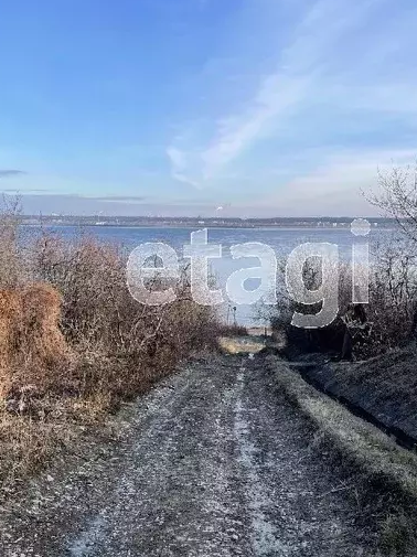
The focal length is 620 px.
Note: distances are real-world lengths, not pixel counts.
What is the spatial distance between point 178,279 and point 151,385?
886cm

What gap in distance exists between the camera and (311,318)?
3232cm

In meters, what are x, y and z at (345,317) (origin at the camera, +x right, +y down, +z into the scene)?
(5.41, 1.52, 24.03)

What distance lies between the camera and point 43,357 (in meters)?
14.7

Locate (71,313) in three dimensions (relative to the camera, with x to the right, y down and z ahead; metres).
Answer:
(-4.22, 1.08, 19.40)

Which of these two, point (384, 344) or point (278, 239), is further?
point (278, 239)

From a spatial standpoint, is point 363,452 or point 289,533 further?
point 363,452

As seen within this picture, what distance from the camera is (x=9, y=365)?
13765mm

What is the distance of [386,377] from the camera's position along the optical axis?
53.4 feet

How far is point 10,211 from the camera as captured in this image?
23.8m

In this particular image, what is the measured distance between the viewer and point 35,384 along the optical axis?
12400 millimetres

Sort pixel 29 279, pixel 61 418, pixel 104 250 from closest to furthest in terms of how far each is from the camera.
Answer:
pixel 61 418 → pixel 29 279 → pixel 104 250

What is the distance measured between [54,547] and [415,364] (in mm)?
11560

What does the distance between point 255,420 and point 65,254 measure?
1112 cm

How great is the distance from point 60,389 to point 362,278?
17960 mm

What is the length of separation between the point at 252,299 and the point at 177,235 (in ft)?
29.5

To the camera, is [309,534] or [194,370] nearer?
[309,534]

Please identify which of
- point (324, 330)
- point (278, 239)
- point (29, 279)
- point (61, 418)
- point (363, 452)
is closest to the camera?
point (363, 452)

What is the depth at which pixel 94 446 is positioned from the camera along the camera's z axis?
10.8 metres

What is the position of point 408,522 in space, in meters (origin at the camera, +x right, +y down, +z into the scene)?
(2.22, 2.70, 6.78)

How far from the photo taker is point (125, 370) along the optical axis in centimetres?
1621

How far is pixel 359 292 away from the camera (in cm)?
2692

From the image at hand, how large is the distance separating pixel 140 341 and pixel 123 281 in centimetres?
290
